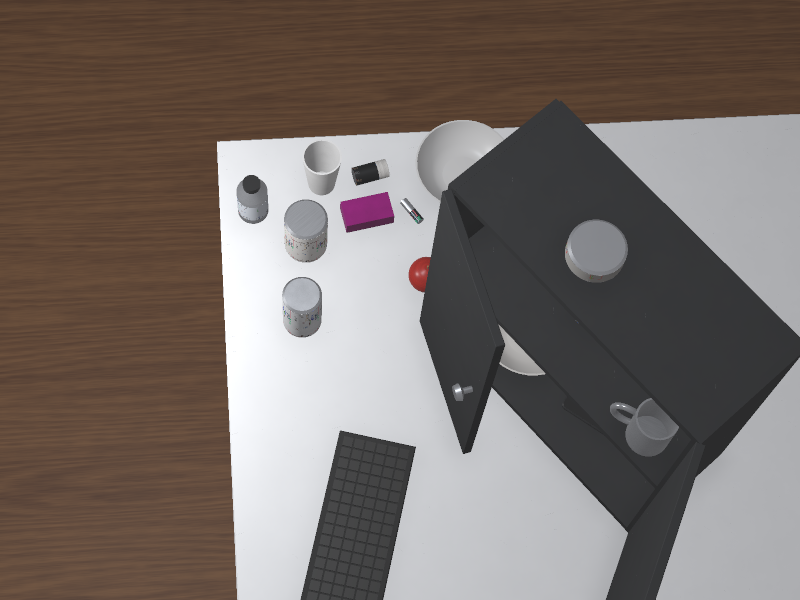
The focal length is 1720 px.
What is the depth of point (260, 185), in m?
2.927
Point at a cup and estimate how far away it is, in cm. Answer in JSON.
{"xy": [321, 165], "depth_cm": 302.6}
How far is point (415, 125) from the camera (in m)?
4.048
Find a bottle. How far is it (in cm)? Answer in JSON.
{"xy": [252, 199], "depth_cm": 292.6}
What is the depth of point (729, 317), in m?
2.408
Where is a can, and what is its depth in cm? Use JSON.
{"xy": [305, 230], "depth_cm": 288.7}
